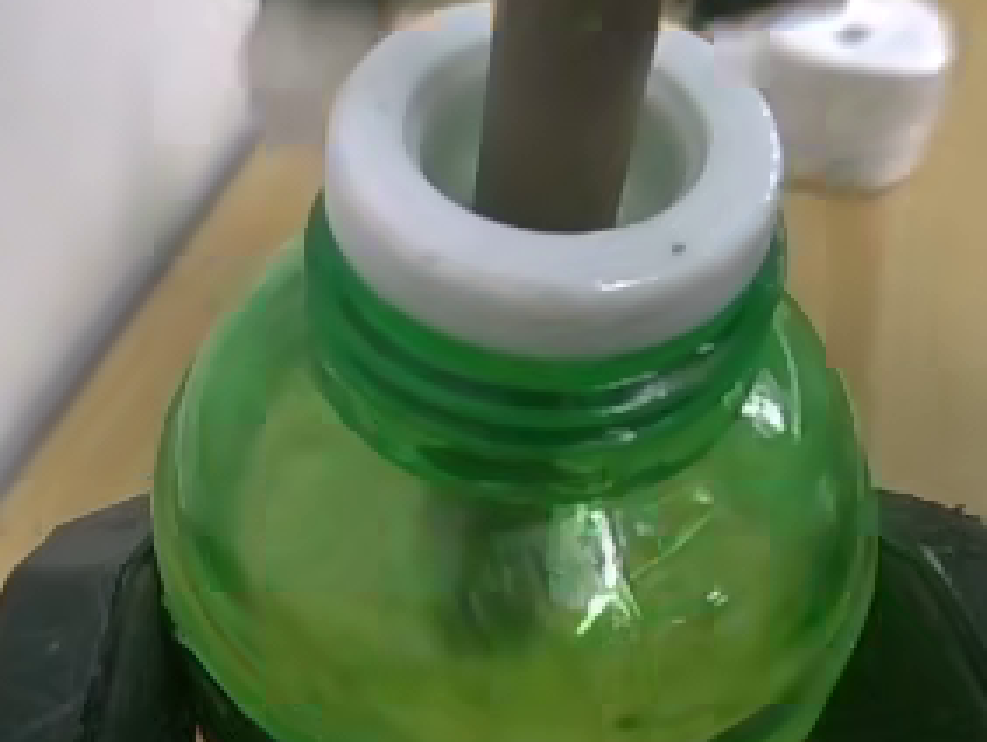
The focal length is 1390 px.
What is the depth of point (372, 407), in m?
0.07
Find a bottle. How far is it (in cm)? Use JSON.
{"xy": [512, 502], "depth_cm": 6.6}
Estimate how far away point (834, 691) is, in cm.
8.4
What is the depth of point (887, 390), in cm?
33.4
